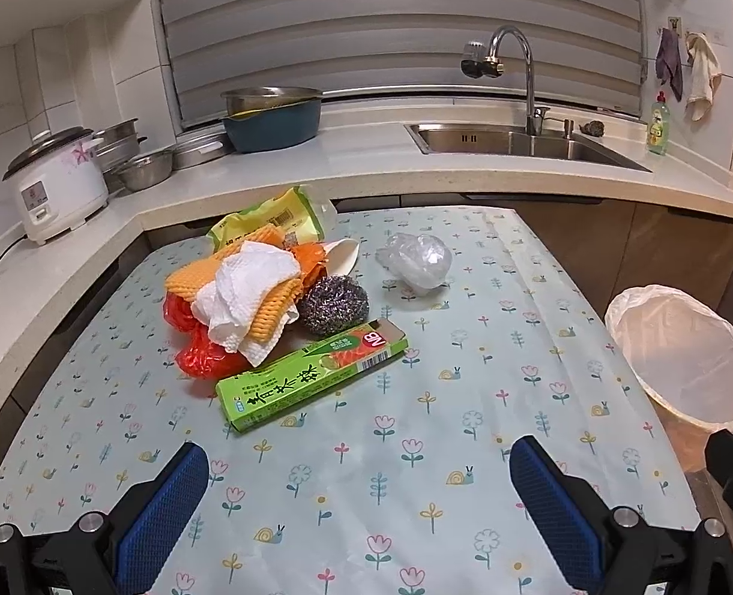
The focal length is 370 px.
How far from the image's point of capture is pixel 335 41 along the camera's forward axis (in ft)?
3.10

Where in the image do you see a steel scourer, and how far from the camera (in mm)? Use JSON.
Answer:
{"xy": [335, 305], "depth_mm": 350}

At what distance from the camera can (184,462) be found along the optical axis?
8.9 centimetres

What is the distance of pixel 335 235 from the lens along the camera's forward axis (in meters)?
0.56

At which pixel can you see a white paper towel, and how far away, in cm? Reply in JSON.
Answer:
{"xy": [245, 294], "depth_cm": 30.0}

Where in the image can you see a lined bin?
(681,357)

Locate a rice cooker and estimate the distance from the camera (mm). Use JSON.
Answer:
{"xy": [54, 186], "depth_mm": 557}

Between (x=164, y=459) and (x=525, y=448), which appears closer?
(x=525, y=448)

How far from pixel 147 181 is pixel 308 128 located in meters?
0.44

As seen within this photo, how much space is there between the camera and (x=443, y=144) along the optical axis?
101.6 cm

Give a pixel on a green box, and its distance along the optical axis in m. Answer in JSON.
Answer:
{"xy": [312, 373], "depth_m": 0.294}

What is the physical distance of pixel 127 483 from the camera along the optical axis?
23.3cm

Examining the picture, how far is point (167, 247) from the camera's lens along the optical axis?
63.9 centimetres

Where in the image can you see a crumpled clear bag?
(416,260)

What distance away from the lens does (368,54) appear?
97.1 centimetres

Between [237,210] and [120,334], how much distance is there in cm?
30.8

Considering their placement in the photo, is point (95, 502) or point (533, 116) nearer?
point (95, 502)

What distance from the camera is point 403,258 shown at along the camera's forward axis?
0.38 metres

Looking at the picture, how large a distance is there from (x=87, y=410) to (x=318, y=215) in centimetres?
35.9

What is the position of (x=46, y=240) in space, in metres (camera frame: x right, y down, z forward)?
(-0.758, -0.162, 0.630)

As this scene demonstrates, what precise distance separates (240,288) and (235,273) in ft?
0.07

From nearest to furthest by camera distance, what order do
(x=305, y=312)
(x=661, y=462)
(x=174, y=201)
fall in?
(x=661, y=462)
(x=305, y=312)
(x=174, y=201)

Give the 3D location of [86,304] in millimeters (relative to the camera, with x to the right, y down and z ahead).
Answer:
(-436, 0, 458)
